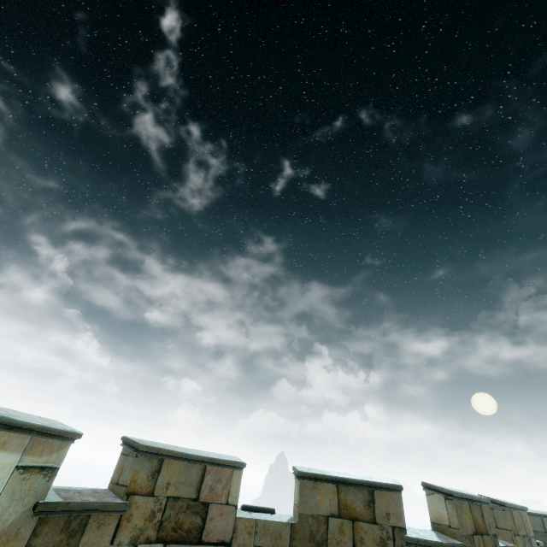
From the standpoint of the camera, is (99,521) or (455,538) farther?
(455,538)

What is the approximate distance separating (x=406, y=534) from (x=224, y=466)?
3852mm

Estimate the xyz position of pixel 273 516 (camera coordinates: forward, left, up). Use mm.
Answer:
(5895, -9, -5241)

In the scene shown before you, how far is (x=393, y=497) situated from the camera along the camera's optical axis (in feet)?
19.0

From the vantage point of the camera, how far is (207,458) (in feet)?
18.4

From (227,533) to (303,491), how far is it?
173 cm

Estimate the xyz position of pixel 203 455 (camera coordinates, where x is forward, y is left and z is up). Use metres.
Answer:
(5.67, 1.44, -3.76)

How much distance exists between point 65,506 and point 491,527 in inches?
360

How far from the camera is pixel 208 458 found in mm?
5617

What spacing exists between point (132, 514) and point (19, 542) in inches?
63.9

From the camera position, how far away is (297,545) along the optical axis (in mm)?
5500

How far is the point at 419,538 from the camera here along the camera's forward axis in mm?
5320

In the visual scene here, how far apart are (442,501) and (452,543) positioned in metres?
0.80

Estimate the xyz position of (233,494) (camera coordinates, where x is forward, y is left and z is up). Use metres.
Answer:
(5.64, 0.82, -4.56)

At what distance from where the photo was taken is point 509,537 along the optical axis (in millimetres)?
7445

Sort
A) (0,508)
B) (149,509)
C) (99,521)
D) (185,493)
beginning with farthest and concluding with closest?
(185,493) > (149,509) > (99,521) > (0,508)

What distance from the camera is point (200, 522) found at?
513 cm

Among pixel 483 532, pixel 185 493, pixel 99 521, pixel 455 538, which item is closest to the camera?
pixel 99 521

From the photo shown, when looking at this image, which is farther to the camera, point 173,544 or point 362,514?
point 362,514

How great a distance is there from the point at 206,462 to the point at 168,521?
3.40ft

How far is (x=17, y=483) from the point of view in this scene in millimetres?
3258

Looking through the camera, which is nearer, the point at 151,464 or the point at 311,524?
the point at 151,464

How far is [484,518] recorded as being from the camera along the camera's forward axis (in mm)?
6598
